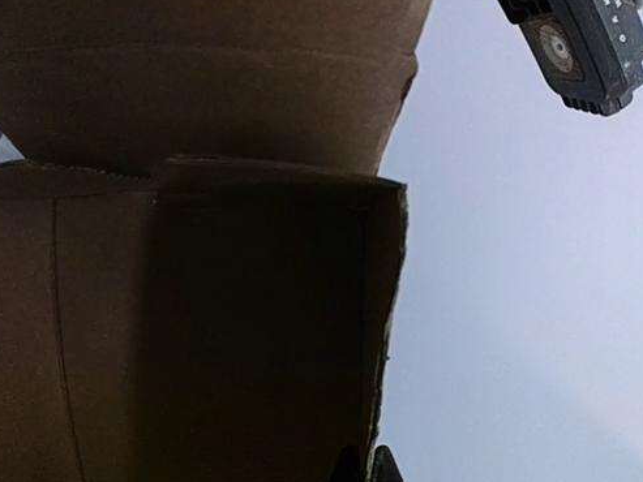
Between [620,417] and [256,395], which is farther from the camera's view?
[620,417]

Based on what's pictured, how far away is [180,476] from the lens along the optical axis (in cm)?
14.1

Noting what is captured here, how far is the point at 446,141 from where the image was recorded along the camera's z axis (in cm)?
63.4

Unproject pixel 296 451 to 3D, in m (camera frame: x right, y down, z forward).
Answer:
(-0.009, 0.068, 0.133)

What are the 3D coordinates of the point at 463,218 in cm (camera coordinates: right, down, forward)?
(20.7, -3.3, 62.5)

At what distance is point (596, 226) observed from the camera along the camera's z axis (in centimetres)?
59.3

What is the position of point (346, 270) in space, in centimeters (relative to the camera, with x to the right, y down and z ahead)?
(0.7, 0.9, 12.9)

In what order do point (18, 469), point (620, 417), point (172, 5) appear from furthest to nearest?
1. point (620, 417)
2. point (18, 469)
3. point (172, 5)

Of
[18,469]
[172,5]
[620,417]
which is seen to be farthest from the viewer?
[620,417]

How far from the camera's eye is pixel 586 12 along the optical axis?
0.086m

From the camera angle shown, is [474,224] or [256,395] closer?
[256,395]

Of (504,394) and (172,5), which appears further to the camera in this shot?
(504,394)

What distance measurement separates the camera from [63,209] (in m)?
0.137

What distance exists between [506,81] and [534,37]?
58.7cm

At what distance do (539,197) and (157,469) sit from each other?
625 millimetres

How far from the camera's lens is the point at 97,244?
141 millimetres

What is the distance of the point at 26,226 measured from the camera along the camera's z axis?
12.5cm

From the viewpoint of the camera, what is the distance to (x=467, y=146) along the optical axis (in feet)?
2.063

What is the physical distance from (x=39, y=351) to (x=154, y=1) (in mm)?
124

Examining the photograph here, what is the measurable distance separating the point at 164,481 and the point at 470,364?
21.76 inches

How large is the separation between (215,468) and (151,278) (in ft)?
0.227

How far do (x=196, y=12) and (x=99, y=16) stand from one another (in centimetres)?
2.3

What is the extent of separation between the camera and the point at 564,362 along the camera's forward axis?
590mm
